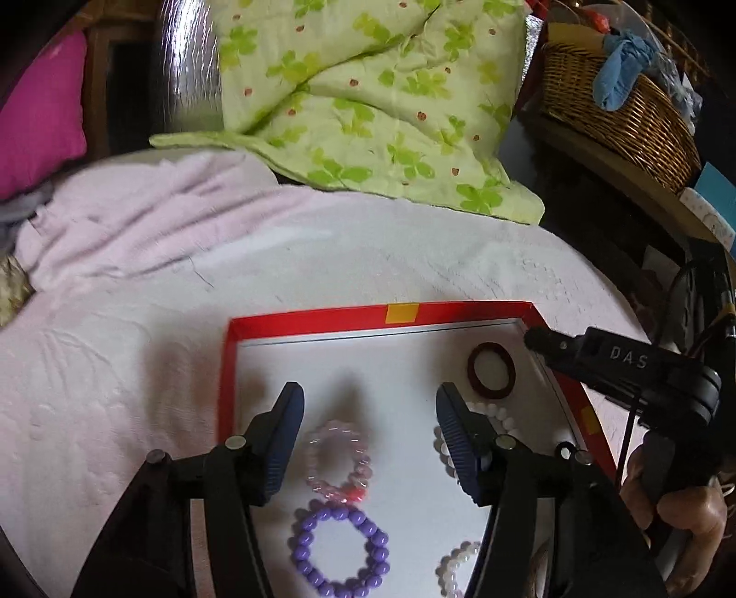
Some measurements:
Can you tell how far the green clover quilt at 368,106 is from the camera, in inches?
I'd estimate 18.8 inches.
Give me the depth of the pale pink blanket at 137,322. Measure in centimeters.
Looks like 19.5 centimeters.
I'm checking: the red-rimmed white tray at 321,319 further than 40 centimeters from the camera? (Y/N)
N.
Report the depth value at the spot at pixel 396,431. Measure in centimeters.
Depth: 16.9 centimeters.
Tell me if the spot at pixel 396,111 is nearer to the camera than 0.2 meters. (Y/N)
N.
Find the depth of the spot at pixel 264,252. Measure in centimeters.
29.3 centimeters or so.
